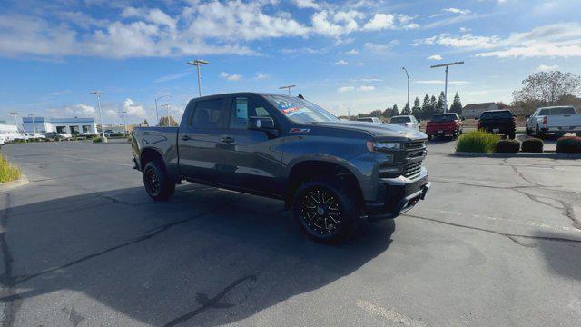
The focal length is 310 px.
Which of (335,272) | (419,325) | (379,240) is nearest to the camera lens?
(419,325)

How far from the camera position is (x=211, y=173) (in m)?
5.39

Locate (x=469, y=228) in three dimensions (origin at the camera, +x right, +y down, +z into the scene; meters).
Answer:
(2.60, 0.94, 4.49)

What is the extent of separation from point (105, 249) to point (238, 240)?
1.75 meters

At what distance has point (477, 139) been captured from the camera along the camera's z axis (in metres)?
13.0

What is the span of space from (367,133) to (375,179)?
54 centimetres

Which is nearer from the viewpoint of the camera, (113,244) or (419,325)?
(419,325)

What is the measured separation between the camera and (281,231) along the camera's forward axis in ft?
15.2

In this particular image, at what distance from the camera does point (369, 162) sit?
3576 mm

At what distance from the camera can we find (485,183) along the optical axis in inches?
289

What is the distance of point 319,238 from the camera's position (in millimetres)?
4051

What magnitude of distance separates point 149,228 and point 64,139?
239ft

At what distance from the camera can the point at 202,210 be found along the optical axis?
589 centimetres

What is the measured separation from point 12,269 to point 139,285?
5.80 ft

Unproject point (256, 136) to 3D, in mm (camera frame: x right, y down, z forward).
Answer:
(-507, -399, 4617)

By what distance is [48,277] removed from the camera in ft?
11.1

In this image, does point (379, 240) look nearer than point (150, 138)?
Yes

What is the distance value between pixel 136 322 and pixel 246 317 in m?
0.92

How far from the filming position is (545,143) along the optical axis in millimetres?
15461

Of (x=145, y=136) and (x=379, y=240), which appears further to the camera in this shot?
(x=145, y=136)

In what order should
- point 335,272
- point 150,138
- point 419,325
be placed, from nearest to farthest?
point 419,325 < point 335,272 < point 150,138

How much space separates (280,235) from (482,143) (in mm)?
11791

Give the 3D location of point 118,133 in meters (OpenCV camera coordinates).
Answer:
(-37.09, -6.36, 66.81)
